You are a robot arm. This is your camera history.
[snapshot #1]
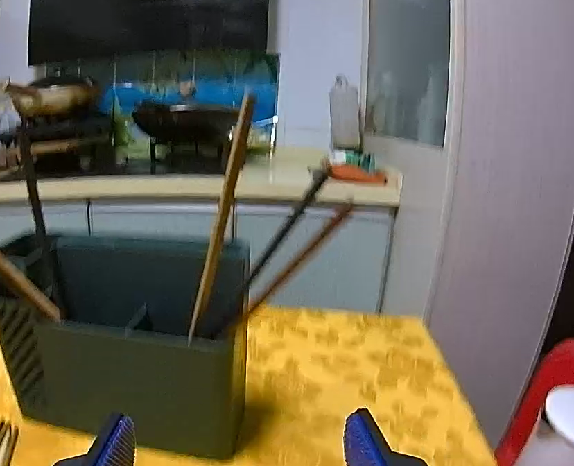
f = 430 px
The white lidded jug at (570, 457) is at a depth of 37.0 cm.
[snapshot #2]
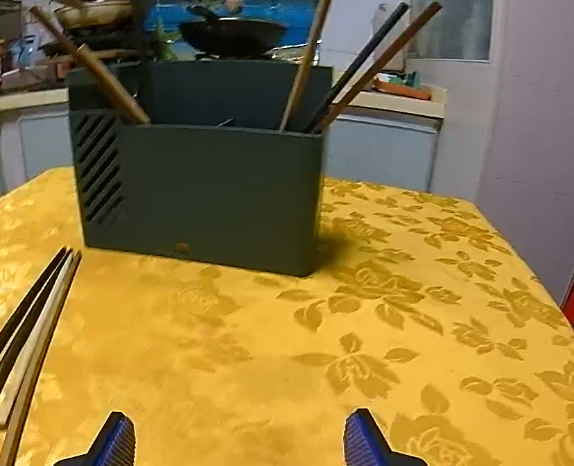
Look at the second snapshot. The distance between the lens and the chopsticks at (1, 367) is 20.1 cm.
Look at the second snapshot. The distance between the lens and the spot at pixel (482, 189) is 77.7 cm.
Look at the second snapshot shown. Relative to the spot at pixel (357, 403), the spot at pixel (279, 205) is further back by 10.3 cm.
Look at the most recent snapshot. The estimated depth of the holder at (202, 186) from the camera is 32.0 cm.
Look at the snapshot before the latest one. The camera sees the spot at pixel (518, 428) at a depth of 62.4 cm.
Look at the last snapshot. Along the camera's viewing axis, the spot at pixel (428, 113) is 98.1 cm out.
